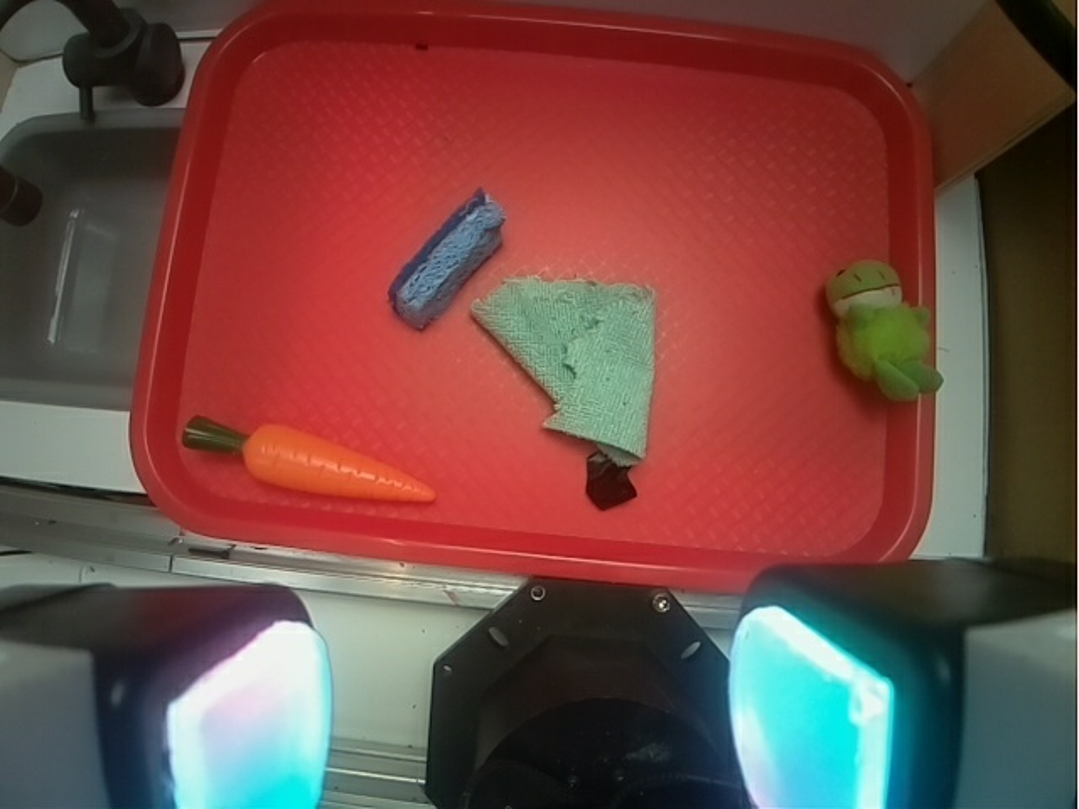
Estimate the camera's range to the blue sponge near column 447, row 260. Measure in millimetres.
I'd say 268 millimetres.
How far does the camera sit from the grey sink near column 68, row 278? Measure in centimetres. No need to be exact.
Roughly 30 centimetres from the viewpoint.
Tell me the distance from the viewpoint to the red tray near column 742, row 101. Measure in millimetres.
That's 301 millimetres.
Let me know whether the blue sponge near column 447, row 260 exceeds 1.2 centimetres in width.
Yep.
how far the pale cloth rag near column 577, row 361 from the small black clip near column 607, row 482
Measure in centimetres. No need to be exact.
Roughly 6 centimetres.
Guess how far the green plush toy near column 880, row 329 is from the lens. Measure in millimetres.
Around 259 millimetres.
